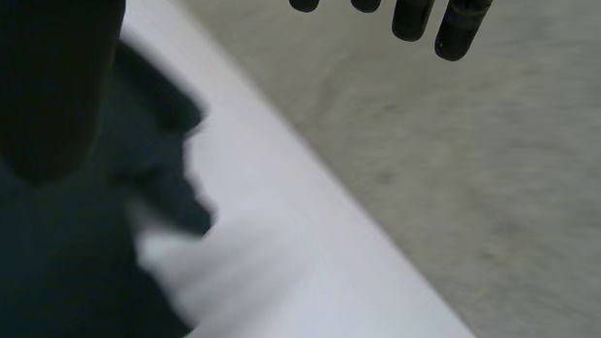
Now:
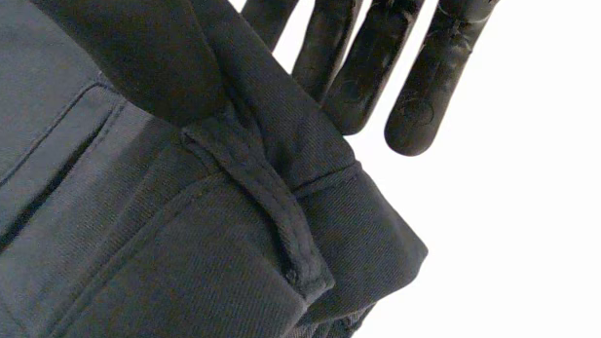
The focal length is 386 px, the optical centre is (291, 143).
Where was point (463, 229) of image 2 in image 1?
[348, 267]
